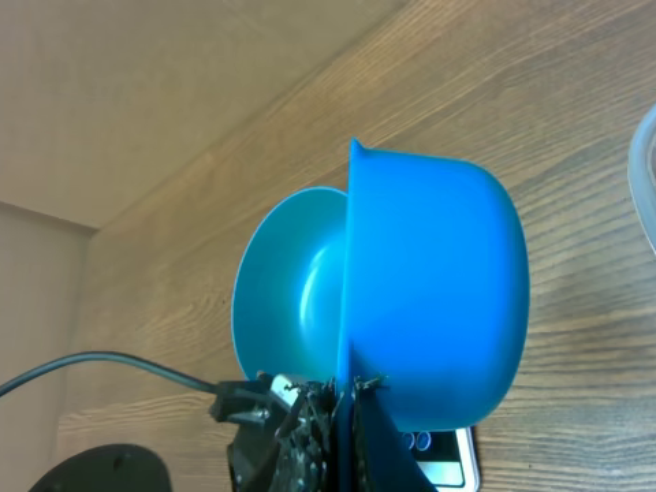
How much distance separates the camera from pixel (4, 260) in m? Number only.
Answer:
0.880
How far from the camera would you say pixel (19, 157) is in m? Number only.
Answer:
0.731
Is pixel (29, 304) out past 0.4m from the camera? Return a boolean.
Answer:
true
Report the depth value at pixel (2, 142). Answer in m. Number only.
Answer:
0.693
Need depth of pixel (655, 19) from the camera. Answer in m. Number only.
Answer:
0.297
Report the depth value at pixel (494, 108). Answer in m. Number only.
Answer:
0.372
